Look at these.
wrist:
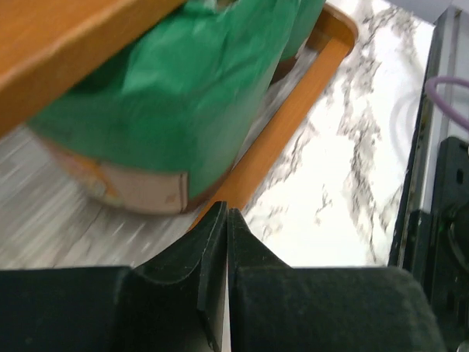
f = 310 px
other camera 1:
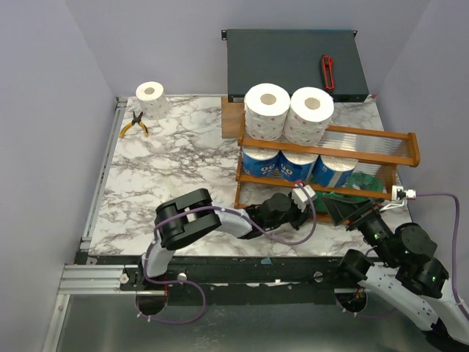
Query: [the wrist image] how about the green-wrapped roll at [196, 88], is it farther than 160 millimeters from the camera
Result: Nope.
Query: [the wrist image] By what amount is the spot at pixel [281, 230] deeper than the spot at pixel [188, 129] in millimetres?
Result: 126
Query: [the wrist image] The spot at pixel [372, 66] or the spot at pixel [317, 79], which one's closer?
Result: spot at pixel [317, 79]
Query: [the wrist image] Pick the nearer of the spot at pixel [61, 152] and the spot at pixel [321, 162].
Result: spot at pixel [61, 152]
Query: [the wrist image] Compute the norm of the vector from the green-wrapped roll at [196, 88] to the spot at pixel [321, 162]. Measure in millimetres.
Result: 189
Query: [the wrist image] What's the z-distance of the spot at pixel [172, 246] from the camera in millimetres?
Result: 95
